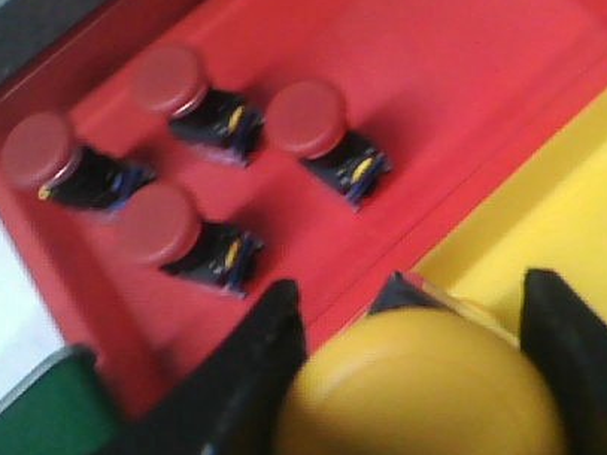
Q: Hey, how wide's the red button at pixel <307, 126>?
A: 36 mm
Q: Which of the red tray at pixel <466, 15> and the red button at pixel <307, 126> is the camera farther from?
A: the red tray
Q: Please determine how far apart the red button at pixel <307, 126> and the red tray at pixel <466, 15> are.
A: 138 mm
